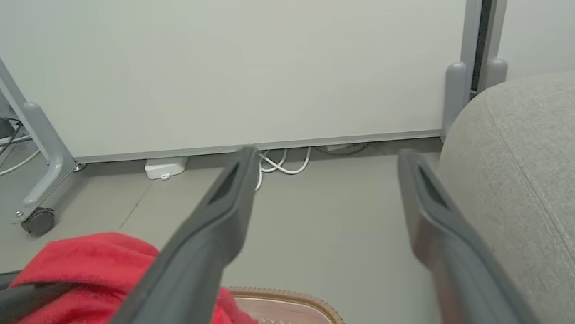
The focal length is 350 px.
(1) How far back from the lens is the basket at (311, 299)?
Solution: 42.7 cm
(2) If you stretched a string from the basket at (311, 299) straight to the spot at pixel (546, 16), how long would it be?
Solution: 64.8 cm
(3) Is the castor leg at (39, 220) more distant from the camera than 60 cm? Yes or no?
Solution: Yes
(4) Give the depth of the spot at pixel (4, 266) relative to the camera.
Solution: 79.8 cm
